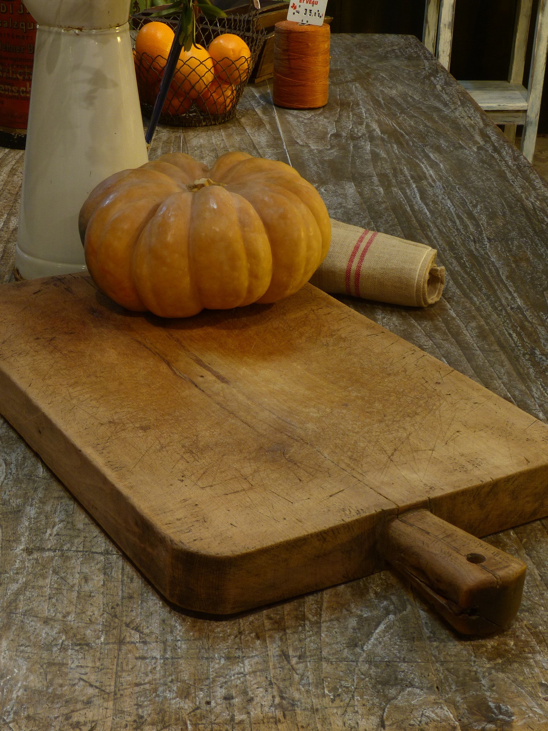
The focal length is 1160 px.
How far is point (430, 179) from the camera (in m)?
1.641
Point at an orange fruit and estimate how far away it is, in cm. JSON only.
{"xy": [194, 71], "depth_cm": 177.8}
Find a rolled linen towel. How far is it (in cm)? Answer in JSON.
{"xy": [380, 268], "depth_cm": 131.4}
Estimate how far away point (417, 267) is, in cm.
130.6
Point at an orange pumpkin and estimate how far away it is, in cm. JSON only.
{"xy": [204, 233], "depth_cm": 118.5}
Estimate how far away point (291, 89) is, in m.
1.943
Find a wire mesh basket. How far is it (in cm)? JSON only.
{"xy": [198, 74], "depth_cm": 178.5}
